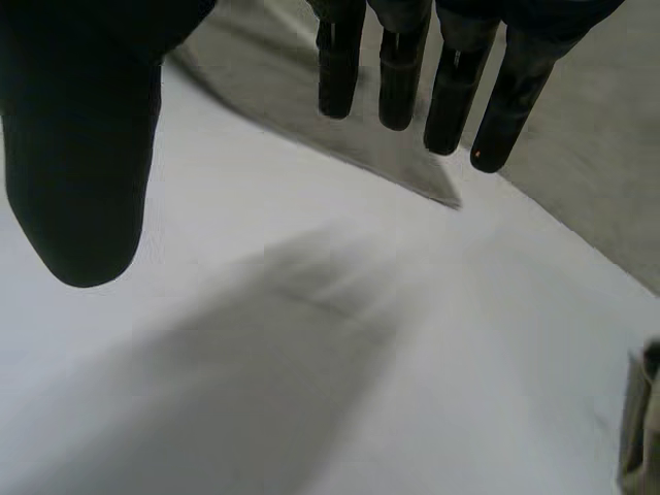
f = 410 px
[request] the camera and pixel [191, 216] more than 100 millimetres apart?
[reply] yes
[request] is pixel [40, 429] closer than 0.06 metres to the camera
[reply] no
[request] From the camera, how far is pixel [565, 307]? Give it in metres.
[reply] 0.374 metres
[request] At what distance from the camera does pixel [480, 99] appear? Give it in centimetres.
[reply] 61.6 centimetres
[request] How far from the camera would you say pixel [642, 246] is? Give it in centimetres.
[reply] 54.9 centimetres
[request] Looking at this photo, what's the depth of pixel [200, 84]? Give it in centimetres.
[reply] 35.7 centimetres
